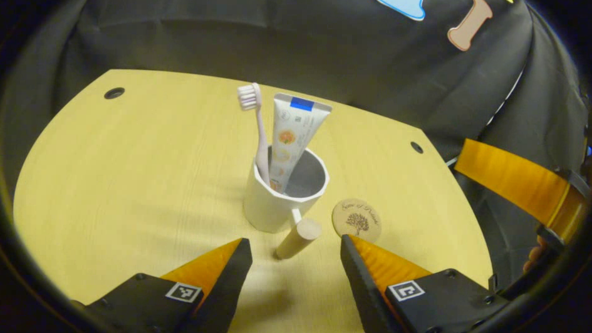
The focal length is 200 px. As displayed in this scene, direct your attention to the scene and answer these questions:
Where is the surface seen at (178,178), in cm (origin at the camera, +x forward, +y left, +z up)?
(26.1, 17.5, -2.3)

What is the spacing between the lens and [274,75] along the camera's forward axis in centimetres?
48.1

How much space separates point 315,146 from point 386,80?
337 millimetres

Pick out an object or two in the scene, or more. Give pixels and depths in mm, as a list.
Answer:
- pale yellow wood-grain desktop (134, 174): 234 mm
- round tan coaster (357, 219): 318 mm
- pale pink toothbrush (262, 156): 184 mm
- white toothpaste tube (290, 134): 172 mm
- white faceted cup (278, 203): 189 mm

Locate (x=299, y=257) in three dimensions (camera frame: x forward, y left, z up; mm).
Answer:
(245, -5, -140)

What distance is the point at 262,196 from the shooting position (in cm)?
19.1

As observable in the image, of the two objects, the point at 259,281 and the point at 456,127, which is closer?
the point at 259,281

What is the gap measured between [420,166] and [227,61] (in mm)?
642

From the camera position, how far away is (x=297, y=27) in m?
0.36

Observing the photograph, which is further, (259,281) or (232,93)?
(232,93)

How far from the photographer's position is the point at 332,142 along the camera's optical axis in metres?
0.45

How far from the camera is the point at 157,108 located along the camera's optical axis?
1.103 feet

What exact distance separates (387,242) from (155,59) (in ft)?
2.42

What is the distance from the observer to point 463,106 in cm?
53.3

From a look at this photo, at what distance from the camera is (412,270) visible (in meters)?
0.09

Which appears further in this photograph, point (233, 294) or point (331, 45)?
point (331, 45)

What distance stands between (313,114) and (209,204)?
19.7 cm

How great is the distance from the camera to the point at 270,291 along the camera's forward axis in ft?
0.66
